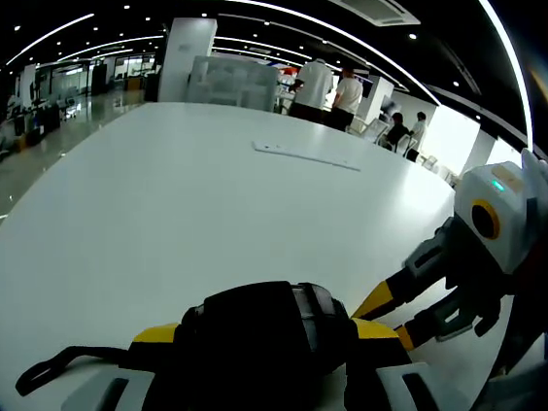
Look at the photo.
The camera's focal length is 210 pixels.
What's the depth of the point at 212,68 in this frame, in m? 0.888 metres
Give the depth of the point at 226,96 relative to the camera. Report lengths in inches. 37.9 inches
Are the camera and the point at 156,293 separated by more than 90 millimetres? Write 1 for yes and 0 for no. 1
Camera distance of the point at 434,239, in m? 0.140 metres
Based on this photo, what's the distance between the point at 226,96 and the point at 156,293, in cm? 106.0 centimetres
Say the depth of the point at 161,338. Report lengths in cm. 6.7 centimetres
